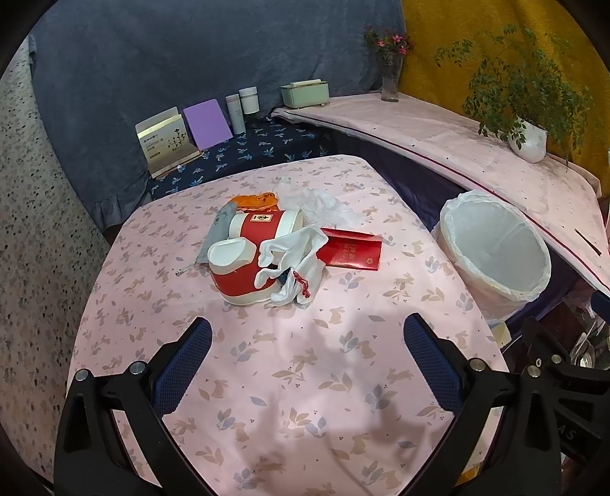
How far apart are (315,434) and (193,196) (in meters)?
0.553

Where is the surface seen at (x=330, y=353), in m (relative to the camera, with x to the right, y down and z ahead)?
(0.028, 0.117, 0.242)

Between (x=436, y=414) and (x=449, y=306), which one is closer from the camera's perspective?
(x=436, y=414)

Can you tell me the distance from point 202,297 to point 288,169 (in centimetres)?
37.5

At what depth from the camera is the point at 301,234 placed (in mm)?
252

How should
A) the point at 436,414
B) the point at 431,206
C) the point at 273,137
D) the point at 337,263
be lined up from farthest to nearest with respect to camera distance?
the point at 273,137
the point at 431,206
the point at 337,263
the point at 436,414

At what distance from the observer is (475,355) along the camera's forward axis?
203 mm

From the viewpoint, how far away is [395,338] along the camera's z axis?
0.243m

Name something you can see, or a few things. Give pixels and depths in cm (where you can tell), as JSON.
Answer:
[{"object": "bench", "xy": [305, 382], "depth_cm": 22.1}, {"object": "orange wrapper", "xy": [257, 200]}, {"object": "red envelope", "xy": [353, 250], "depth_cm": 32.5}, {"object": "white drawstring pouch", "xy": [294, 263], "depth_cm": 25.6}]

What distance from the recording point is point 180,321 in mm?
285

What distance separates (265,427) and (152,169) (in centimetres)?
89.4

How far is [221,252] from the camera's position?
25.8cm

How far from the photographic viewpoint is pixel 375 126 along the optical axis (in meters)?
0.628

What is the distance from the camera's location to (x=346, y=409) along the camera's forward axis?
0.638ft

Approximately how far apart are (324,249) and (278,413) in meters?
0.223

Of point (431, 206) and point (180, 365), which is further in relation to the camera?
point (431, 206)

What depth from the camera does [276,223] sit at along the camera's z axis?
0.947 feet

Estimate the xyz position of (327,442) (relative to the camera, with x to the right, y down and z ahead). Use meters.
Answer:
(0.022, 0.191, 0.171)
